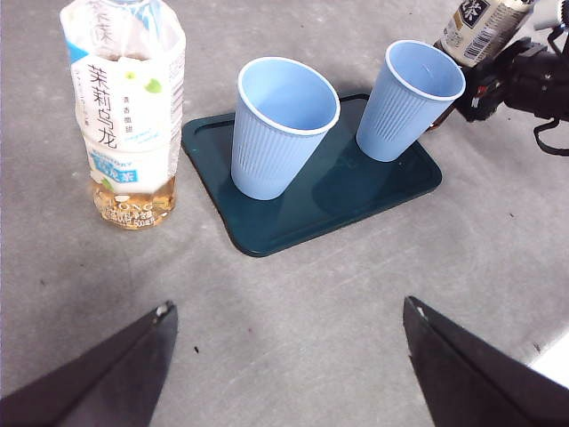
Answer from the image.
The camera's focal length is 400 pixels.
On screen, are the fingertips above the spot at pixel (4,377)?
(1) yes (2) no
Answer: 1
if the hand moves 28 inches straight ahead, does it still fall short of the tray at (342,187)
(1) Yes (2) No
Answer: 2
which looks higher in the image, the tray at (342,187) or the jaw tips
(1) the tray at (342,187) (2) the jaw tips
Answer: 1
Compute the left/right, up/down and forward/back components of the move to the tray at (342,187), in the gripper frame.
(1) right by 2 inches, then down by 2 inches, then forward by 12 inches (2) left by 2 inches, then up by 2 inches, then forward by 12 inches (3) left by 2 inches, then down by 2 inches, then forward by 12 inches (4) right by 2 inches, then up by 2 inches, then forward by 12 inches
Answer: 1
